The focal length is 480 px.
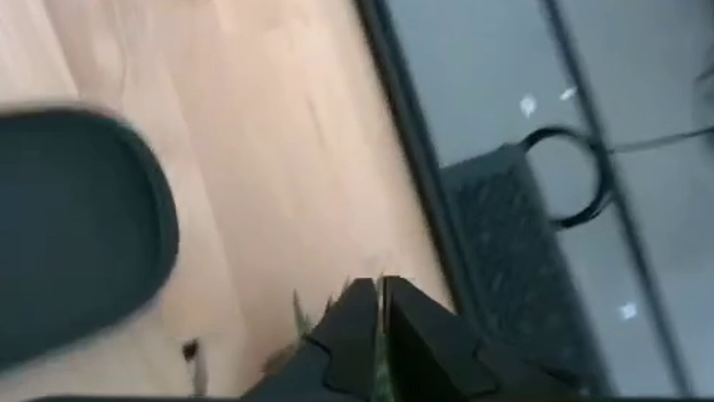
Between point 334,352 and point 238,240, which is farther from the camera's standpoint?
point 238,240

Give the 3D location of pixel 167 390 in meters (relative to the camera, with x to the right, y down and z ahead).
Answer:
(-0.103, 0.104, 0.250)

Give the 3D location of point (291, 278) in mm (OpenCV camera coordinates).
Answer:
(-48, 57, 345)

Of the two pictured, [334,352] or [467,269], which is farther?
[467,269]

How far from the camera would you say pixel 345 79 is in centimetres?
39.2

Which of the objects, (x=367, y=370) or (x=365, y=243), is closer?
(x=367, y=370)

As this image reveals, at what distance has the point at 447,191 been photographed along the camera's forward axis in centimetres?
39.5

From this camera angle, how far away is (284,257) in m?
0.347

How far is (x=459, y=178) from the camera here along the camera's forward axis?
40.6 cm

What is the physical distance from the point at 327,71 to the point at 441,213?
147 millimetres

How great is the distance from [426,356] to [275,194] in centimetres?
29.5

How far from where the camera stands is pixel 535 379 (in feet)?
0.201

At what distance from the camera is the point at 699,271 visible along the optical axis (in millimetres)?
1660

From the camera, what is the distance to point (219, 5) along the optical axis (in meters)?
0.363

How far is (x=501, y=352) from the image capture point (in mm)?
69

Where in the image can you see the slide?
[6,244]

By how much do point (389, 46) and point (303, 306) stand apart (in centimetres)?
22.2

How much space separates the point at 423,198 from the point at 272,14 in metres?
0.191
